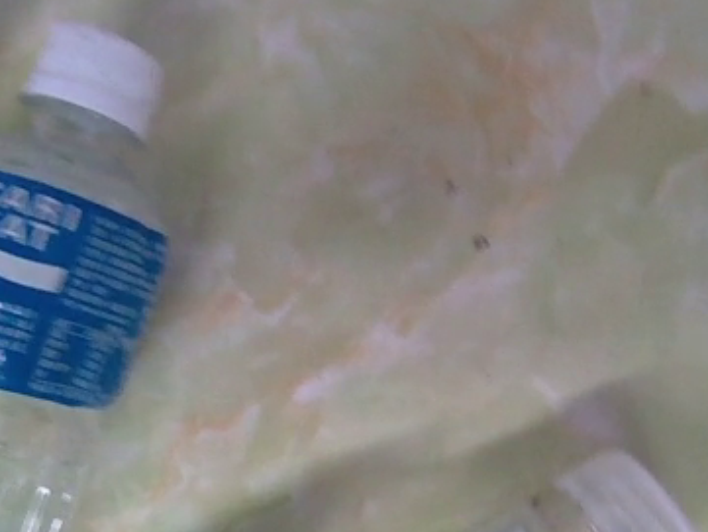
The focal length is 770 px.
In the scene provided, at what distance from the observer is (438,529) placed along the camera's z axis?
0.204 meters

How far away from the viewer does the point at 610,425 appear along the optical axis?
20.2cm

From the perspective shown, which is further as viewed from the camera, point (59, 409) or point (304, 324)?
point (304, 324)

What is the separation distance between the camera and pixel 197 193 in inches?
8.91

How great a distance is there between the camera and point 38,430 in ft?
0.575

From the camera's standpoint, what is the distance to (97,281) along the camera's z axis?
0.577 ft

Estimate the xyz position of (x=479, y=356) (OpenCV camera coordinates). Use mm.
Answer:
(34, 25, 209)

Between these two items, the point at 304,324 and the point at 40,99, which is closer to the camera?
the point at 40,99

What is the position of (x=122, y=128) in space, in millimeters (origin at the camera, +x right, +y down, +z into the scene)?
(-58, -34, 193)

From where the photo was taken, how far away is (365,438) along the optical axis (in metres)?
0.210

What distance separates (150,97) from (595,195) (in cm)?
12.2

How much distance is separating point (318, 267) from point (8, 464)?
9.5cm

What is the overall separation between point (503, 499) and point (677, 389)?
0.055m

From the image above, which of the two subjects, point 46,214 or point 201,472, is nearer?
point 46,214

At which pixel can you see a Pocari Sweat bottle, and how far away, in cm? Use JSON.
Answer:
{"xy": [10, 301], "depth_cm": 16.5}

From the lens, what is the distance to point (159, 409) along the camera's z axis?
219 mm

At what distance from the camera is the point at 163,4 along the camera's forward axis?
236 mm
